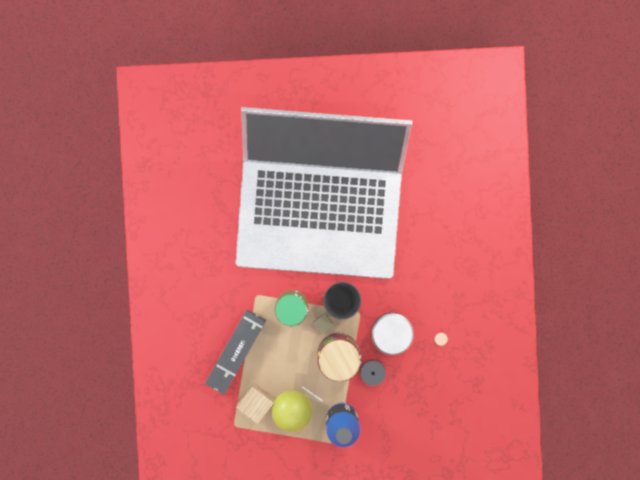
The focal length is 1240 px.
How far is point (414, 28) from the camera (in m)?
3.205
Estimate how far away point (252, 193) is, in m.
2.527
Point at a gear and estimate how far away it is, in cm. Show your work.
Position in the image: (370, 368)
Opposite edges: (360, 372), (385, 372)
Apparent size = 385 - 360 = 25 px
Physical size ≈ 5.1 cm
Distance from the camera = focal length * physical size / apparent size = 1240 * 5.1 / 25 = 253.0 cm
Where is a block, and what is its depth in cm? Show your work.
Position in the image: (255, 403)
Opposite edges: (246, 415), (264, 391)
Apparent size = sqrt((264 - 246)^2 + (415 - 391)^2) = 30 px
Physical size ≈ 6.1 cm
Distance from the camera = focal length * physical size / apparent size = 1240 * 6.1 / 30 = 252.1 cm
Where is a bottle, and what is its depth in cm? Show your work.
Position in the image: (342, 425)
Opposite edges: (326, 425), (359, 425)
Apparent size = 359 - 326 = 33 px
Physical size ≈ 6.4 cm
Distance from the camera = focal length * physical size / apparent size = 1240 * 6.4 / 33 = 240.5 cm
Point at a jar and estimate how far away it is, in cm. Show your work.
Position in the image: (338, 357)
Opposite edges: (339, 333), (339, 381)
Apparent size = 381 - 333 = 48 px
Physical size ≈ 9.6 cm
Distance from the camera = focal length * physical size / apparent size = 1240 * 9.6 / 48 = 248.0 cm
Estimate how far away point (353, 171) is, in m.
2.526
